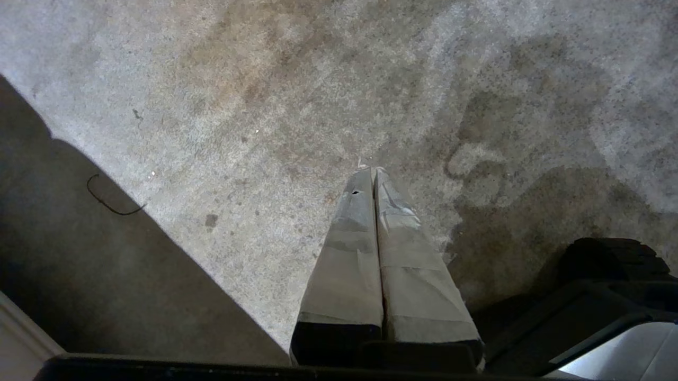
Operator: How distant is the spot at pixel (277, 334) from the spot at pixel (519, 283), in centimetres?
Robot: 39.4 cm
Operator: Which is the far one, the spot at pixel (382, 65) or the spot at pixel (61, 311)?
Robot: the spot at pixel (61, 311)
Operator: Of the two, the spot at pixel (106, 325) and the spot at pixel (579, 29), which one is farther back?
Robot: the spot at pixel (106, 325)
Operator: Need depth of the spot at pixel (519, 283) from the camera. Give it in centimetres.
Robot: 52.8 cm
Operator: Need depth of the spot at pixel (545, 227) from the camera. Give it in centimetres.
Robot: 50.8 cm
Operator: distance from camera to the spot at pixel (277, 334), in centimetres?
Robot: 56.7 cm
